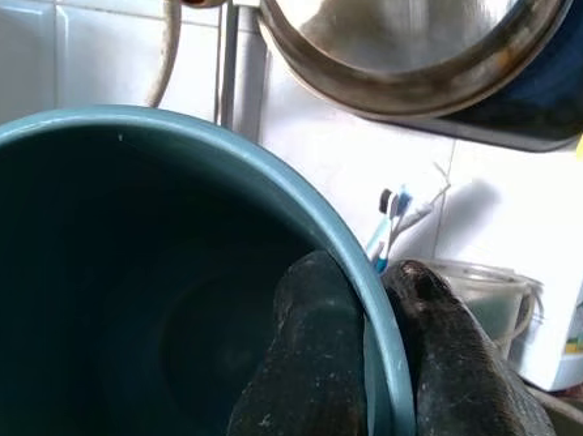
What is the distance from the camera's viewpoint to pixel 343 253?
6.8 centimetres

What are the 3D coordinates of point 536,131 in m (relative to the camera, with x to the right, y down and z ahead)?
(0.217, -0.077, 0.454)

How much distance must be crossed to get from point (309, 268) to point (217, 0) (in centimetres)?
26.0

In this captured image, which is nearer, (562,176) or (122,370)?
(122,370)

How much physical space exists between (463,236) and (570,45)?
0.643 feet

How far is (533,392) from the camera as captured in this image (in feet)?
1.415

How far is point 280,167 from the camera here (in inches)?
2.82

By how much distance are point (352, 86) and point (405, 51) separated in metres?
0.053

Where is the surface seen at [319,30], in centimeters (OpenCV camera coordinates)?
(2.3, -14.9, 42.4)

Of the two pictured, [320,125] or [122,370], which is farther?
[320,125]

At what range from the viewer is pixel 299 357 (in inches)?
2.42

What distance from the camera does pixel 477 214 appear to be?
20.13 inches

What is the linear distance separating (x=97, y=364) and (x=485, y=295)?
0.356 meters

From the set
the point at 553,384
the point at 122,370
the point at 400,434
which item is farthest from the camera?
the point at 553,384

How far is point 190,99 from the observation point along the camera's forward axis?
1.625 ft

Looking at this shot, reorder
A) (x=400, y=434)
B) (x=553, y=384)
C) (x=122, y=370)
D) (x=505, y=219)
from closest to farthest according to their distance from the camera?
(x=400, y=434) → (x=122, y=370) → (x=553, y=384) → (x=505, y=219)

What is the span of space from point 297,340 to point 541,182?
1.570 feet

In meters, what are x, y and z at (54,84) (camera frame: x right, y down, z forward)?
(-0.215, -0.122, 0.499)

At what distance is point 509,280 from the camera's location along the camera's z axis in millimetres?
464

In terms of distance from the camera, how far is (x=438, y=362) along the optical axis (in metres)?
0.064

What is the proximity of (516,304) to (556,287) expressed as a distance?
38 millimetres

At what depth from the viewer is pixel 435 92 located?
42.8 centimetres

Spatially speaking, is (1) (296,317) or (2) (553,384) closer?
(1) (296,317)
